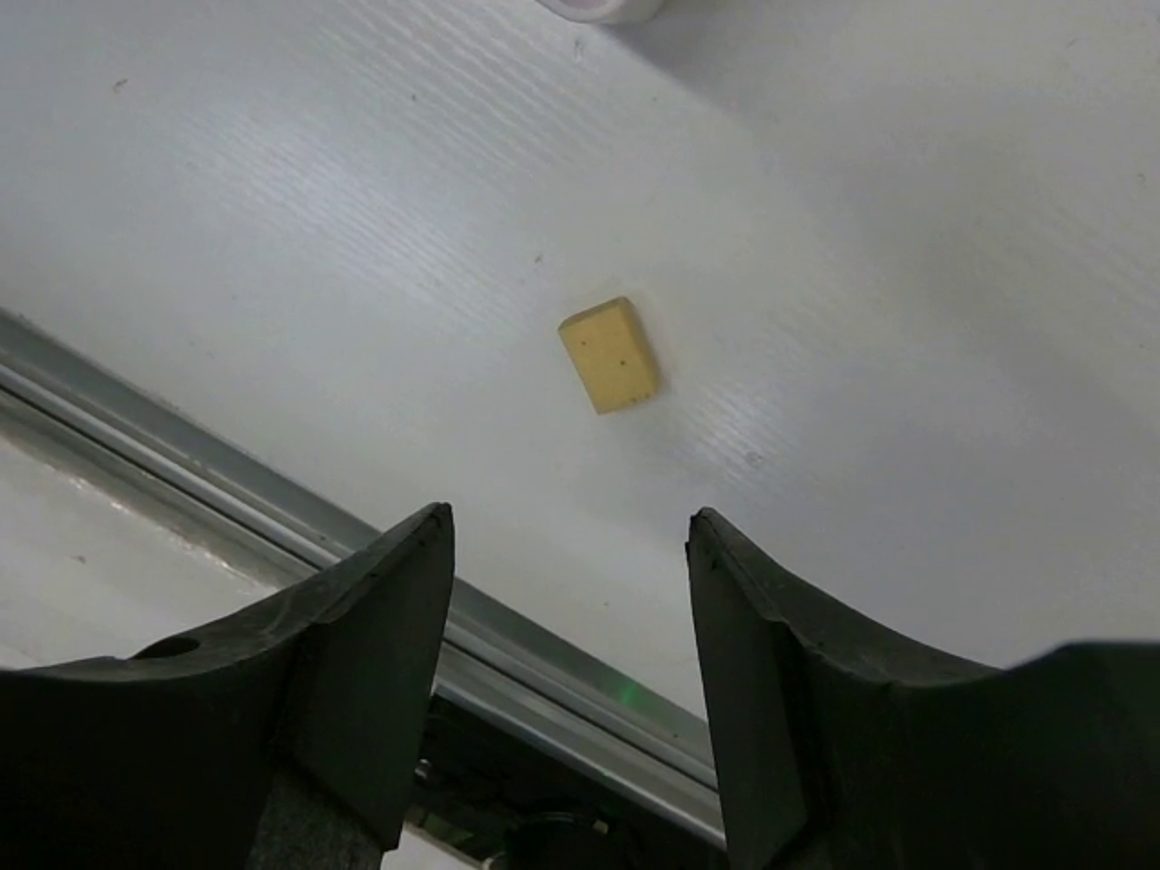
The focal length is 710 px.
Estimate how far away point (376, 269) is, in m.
0.24
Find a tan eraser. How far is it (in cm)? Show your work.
Position in the image: (609, 352)
Endpoints: (591, 307), (632, 406)
Size in the image = √((632 - 591)² + (406 - 307)²) = 107 px
Actual size ≈ 3.4 cm
Distance = focal length × actual size / size in the image = 710 × 3.4 / 107 = 22.6 cm
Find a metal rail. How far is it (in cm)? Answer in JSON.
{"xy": [182, 479], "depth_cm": 30.3}
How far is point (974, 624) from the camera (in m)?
0.26
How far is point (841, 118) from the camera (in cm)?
19.5
